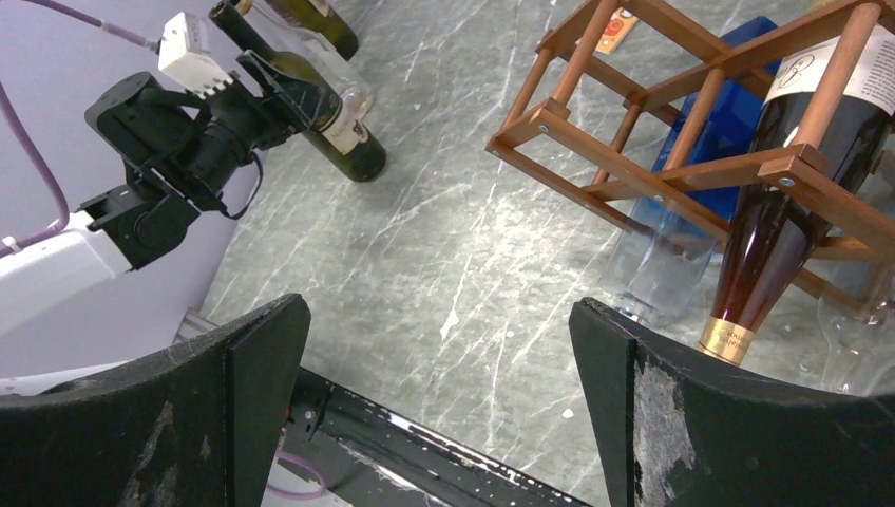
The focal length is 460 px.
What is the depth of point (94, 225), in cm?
40.3
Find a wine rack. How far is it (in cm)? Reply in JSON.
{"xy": [787, 166], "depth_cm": 23.7}
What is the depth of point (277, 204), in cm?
81.1
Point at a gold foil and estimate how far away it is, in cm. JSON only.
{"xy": [725, 340], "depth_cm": 31.0}
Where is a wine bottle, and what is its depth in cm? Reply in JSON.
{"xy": [337, 134], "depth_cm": 62.6}
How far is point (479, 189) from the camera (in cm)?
61.5
